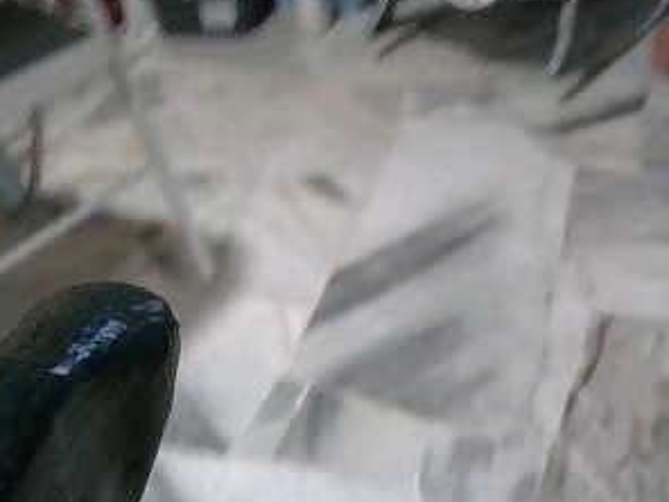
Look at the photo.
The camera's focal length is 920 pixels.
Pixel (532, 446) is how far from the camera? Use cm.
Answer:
about 102.9 centimeters
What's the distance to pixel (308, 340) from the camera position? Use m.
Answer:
about 1.208 meters
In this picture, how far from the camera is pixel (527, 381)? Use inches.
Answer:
about 43.6 inches
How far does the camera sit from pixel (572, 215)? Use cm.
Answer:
about 134.3 centimeters
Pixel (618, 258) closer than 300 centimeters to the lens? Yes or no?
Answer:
yes
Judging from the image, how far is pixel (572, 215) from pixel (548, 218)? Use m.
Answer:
about 0.037 meters
